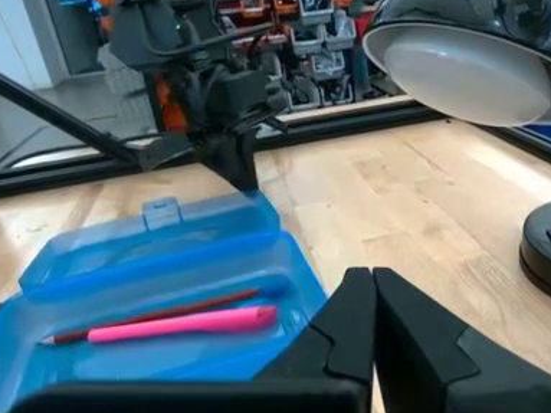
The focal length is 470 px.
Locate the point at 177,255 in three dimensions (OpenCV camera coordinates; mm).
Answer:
(-80, 40, 399)

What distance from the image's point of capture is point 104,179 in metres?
0.704

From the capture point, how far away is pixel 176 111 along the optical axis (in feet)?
1.674

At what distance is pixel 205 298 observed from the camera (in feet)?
1.244

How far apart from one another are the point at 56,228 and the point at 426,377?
1.881ft

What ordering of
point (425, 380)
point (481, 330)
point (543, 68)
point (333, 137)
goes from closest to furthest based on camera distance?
point (425, 380)
point (543, 68)
point (481, 330)
point (333, 137)

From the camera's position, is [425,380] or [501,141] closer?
[425,380]

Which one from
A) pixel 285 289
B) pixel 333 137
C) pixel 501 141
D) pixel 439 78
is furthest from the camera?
pixel 333 137

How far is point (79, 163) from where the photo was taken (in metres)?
0.738

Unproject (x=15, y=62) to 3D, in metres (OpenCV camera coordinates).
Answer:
(-2.394, -1.336, 4.574)

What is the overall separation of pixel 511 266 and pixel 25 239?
505 millimetres

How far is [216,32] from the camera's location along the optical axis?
0.509 metres

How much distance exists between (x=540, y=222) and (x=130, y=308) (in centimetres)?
33.1

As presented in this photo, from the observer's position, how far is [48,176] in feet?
2.279

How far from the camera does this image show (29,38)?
454.4 centimetres

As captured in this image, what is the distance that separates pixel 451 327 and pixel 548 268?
295 millimetres

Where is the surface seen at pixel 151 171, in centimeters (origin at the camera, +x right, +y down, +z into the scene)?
(-17.6, -5.0, 69.7)

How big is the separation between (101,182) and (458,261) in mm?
514

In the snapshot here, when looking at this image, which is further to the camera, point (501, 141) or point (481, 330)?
point (501, 141)

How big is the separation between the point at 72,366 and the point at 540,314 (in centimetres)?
32.5

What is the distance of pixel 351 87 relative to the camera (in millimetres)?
2265

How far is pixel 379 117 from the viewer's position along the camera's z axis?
71.6cm

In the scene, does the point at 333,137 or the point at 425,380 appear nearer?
the point at 425,380
